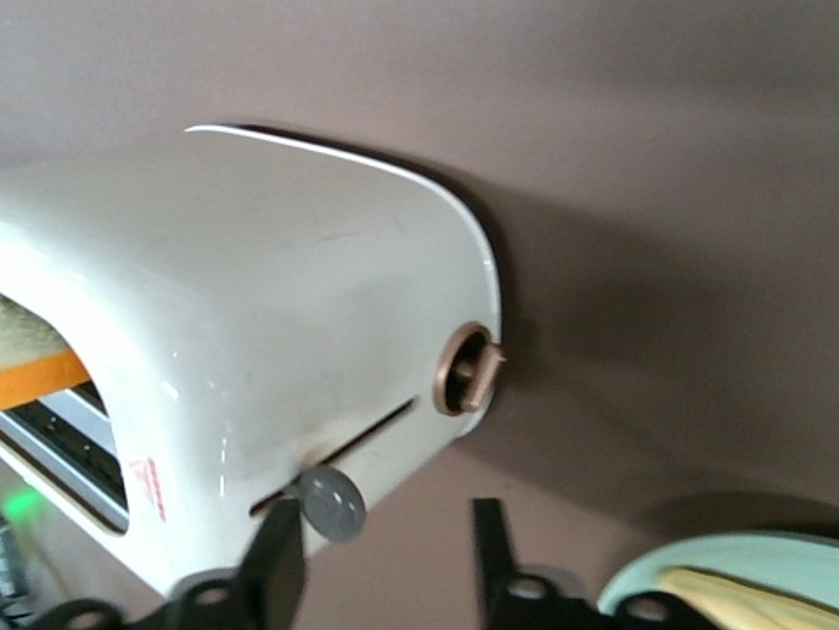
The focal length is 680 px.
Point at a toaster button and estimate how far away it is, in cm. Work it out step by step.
Pixel: (332, 503)
Edge pixels: (313, 468), (350, 541)
Size in the image = √((350 - 313)² + (541 - 468)²) = 82 px
Physical size ≈ 2.4 cm
Depth = focal length · physical size / size in the image = 680 · 2.4 / 82 = 19.9 cm
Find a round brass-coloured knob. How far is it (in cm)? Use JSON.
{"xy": [465, 370], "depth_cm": 27.2}
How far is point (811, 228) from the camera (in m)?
0.221
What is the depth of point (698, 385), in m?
0.263
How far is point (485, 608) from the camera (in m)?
0.113
